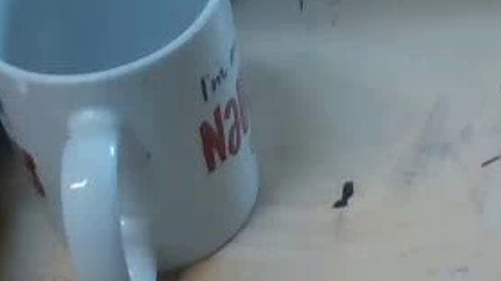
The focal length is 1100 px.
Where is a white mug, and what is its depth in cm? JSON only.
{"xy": [121, 83], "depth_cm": 31.5}
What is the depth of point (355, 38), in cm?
45.2
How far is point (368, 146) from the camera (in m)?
0.414
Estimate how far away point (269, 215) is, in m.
0.399
